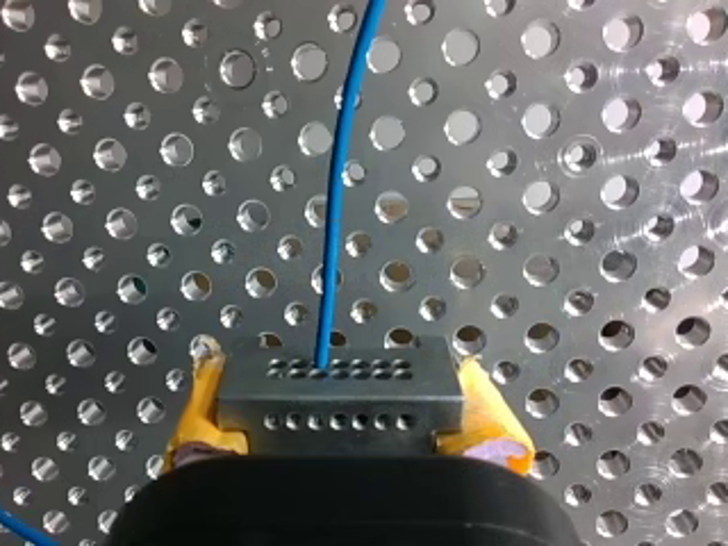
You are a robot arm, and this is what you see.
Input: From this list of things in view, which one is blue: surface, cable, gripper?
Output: Cable
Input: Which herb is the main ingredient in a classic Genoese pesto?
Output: Basil
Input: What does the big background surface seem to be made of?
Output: Shiny grey metal
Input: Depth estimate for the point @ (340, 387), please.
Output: ~127 mm
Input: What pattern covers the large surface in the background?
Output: It is covered in rows of round holes of differing sizes.
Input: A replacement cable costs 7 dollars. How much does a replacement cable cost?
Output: 7 dollars
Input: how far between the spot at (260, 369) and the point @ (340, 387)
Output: ~17 mm
